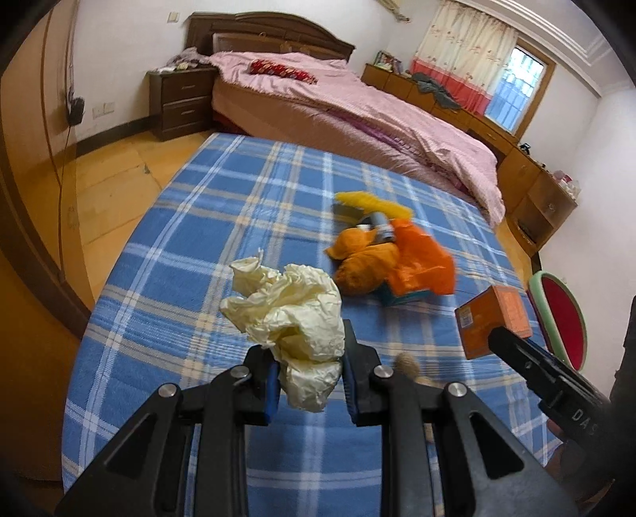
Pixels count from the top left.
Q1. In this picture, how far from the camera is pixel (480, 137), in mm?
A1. approximately 2198 mm

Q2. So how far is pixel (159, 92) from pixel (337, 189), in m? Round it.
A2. approximately 1.60 m

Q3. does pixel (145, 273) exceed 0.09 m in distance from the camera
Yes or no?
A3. yes

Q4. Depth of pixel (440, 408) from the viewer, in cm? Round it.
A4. approximately 6 cm

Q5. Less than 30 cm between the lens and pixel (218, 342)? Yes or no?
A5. yes

